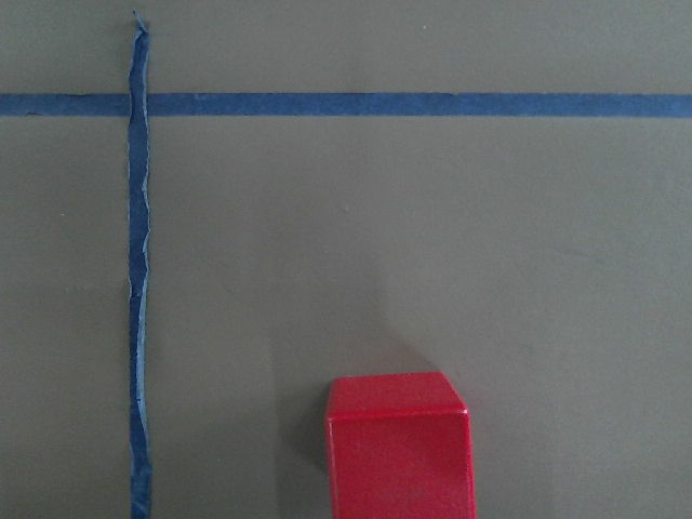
camera to the block at (x=400, y=442) longer than camera to the surface at (x=420, y=370)? Write 1 for yes and 0 for no.
0
Please compute the straight-line distance between the block at (x=400, y=442) and the surface at (x=420, y=370). In metres, please. Number only.
0.055
The surface at (x=5, y=356) from the surface at (x=388, y=268), distance? In metres, please. Number only.
0.175
